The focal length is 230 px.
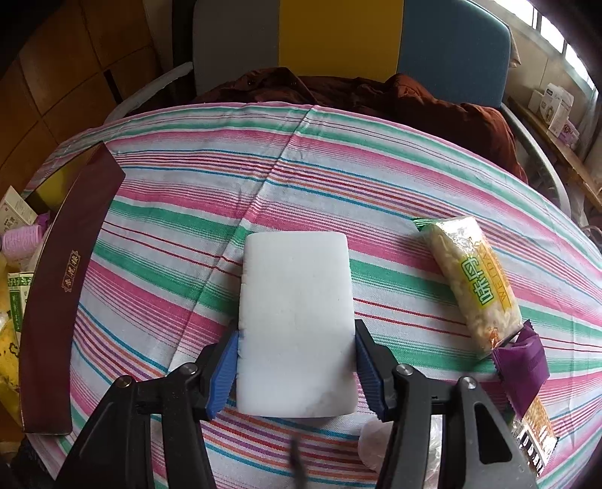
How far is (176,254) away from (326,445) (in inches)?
6.41

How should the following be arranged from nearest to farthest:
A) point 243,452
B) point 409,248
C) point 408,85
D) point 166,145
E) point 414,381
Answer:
point 414,381 < point 243,452 < point 409,248 < point 166,145 < point 408,85

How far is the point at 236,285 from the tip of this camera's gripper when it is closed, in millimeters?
46

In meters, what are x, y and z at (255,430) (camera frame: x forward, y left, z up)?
(0.106, 0.024, -0.100)

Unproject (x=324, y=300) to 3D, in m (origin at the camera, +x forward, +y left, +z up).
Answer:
(0.117, -0.014, -0.022)

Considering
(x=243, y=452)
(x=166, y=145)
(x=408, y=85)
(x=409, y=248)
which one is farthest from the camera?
(x=408, y=85)

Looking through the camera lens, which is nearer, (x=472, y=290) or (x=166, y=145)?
(x=472, y=290)

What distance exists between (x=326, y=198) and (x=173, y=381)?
0.16 metres

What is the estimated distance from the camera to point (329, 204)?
6.78 inches

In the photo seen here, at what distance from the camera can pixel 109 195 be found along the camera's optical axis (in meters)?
0.18

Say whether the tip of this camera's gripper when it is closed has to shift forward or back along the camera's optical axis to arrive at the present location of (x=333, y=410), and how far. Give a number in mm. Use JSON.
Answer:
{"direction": "back", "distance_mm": 36}

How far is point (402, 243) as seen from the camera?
155 mm

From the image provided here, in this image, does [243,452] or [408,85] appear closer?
[243,452]

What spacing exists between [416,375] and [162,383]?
9.5 cm

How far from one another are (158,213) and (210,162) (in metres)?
0.07

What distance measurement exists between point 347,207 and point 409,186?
65mm

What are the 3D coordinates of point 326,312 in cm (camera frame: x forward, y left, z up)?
(11.5, -1.5, -2.8)

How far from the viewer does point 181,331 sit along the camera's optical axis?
13.0 centimetres

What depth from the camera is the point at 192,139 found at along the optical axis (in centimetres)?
22.0

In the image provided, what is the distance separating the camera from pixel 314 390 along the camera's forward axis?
0.325ft

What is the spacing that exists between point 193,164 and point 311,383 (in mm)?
213

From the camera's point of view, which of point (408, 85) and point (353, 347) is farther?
point (408, 85)

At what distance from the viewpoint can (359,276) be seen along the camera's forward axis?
5.82 inches

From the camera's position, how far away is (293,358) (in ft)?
0.35

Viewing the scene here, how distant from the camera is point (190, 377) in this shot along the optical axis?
72mm

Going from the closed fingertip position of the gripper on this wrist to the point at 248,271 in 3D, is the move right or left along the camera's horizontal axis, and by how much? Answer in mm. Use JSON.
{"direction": "left", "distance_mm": 27}

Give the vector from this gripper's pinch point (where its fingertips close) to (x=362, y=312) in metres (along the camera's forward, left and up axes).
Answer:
(0.009, -0.040, 0.003)
